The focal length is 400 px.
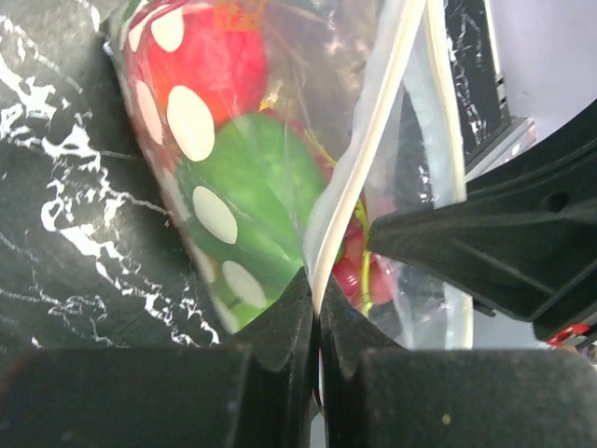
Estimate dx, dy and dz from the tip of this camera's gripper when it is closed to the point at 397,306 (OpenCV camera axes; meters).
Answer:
(0.047, 0.026, 0.067)

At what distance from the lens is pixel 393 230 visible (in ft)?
0.577

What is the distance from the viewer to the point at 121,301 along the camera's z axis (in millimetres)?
329

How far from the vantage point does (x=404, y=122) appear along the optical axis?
16.0 centimetres

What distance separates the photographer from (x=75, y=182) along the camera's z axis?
292 millimetres

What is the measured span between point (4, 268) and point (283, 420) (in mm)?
298

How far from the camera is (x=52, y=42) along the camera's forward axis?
0.268 metres

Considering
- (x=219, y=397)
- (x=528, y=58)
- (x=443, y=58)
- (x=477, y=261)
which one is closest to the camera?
(x=219, y=397)

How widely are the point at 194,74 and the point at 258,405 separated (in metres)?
0.193

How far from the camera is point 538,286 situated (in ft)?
0.531

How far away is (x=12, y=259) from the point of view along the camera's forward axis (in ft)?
0.924

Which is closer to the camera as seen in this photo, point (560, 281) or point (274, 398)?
point (274, 398)

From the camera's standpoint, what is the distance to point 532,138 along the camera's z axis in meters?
0.632

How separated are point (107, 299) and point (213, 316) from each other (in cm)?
9.4

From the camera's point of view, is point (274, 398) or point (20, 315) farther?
point (20, 315)

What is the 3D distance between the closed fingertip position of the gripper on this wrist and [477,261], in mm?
76

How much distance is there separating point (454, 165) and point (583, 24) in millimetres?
478

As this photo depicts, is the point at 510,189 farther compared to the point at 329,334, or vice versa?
the point at 510,189

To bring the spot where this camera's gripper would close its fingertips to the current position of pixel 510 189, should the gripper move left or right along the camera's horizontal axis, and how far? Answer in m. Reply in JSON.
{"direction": "right", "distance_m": 0.076}

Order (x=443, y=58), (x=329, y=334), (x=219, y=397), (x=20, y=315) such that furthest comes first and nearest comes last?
(x=20, y=315)
(x=443, y=58)
(x=329, y=334)
(x=219, y=397)

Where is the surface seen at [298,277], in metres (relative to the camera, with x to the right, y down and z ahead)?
(0.000, 0.017, 0.129)

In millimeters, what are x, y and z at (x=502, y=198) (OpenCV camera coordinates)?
(79, -10, 151)

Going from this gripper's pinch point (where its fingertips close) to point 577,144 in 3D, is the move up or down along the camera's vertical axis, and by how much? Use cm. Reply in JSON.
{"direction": "up", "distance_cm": 4.8}

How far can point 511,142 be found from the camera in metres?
0.602

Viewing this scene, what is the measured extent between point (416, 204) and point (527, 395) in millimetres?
150

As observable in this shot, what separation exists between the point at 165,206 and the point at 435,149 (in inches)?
9.02

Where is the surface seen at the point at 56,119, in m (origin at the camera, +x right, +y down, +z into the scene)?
(-0.162, -0.070, 0.278)
